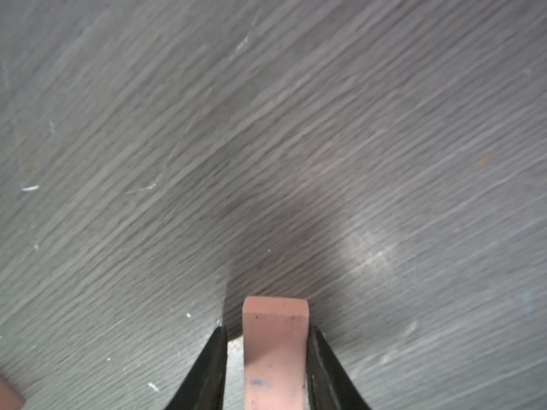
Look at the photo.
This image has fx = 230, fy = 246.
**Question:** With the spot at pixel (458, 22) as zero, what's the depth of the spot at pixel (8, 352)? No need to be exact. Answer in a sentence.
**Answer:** How much farther the spot at pixel (8, 352) is than the spot at pixel (458, 22) from the camera: 0.05m.

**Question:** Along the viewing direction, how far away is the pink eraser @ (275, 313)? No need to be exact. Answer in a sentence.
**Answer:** The pink eraser @ (275, 313) has a depth from the camera of 0.08m.

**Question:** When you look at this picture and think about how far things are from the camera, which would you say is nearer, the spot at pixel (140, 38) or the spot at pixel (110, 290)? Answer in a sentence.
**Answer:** Comparing how far the spot at pixel (140, 38) and the spot at pixel (110, 290) are from the camera, the nearer is the spot at pixel (140, 38).

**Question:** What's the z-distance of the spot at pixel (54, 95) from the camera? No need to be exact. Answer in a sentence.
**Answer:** From where the picture was taken, the spot at pixel (54, 95) is about 0.08m away.

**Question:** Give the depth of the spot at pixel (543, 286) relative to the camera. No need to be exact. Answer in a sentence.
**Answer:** The z-distance from the camera to the spot at pixel (543, 286) is 0.08m.

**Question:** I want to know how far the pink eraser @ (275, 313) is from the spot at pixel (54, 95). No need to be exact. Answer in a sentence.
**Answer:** The distance from the pink eraser @ (275, 313) to the spot at pixel (54, 95) is 0.11m.

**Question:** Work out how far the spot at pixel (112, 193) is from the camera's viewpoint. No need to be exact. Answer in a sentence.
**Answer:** The estimated depth of the spot at pixel (112, 193) from the camera is 0.09m.

